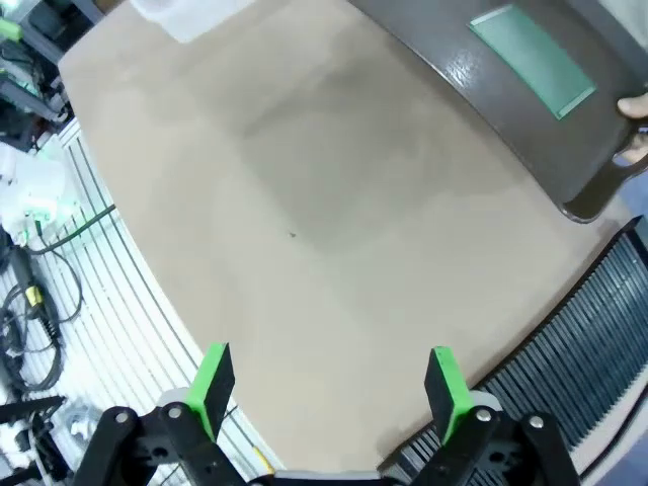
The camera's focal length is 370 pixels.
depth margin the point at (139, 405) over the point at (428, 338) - 16.2 centimetres
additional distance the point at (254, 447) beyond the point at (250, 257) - 10.6 centimetres
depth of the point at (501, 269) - 41.0 centimetres
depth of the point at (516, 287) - 40.6 centimetres
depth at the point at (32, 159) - 54.9 centimetres
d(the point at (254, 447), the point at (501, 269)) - 47.8 centimetres
